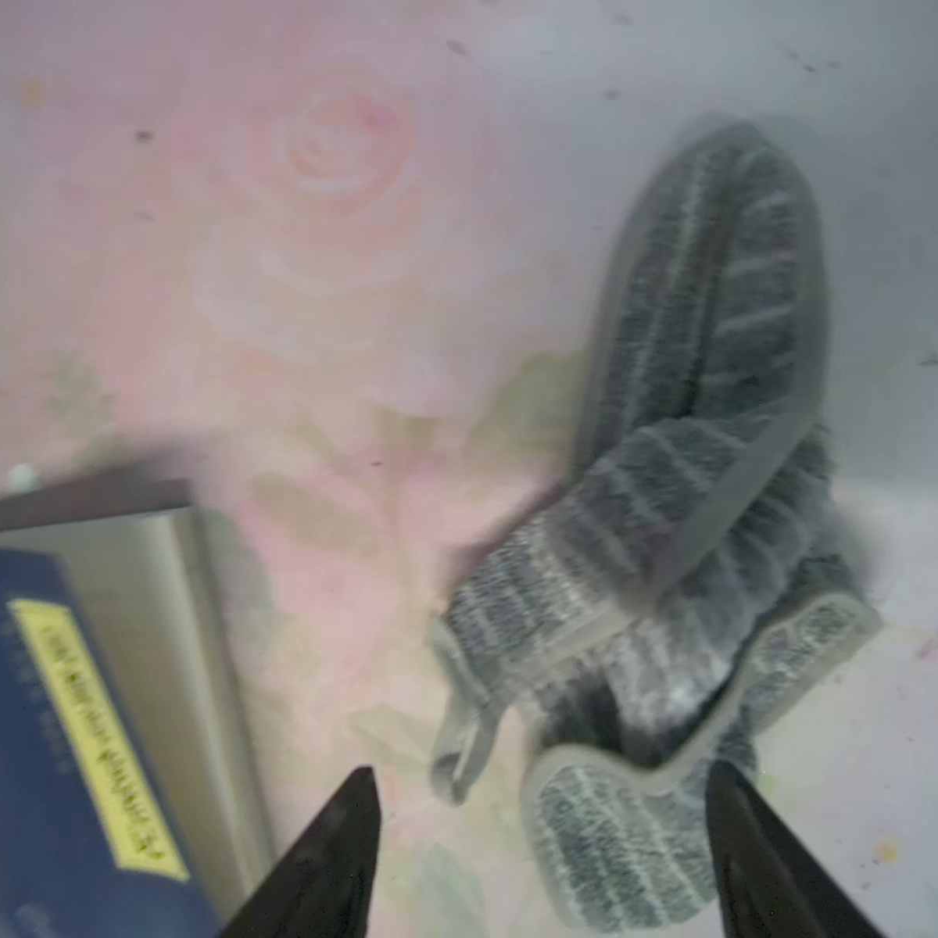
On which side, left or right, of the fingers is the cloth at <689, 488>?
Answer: Hmm, right.
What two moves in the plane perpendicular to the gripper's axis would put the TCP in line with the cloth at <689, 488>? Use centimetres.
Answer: Move 3.5 centimetres right and 3.5 centimetres up.
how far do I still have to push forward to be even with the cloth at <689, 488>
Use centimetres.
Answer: Roughly 3.9 centimetres ahead of the tips.
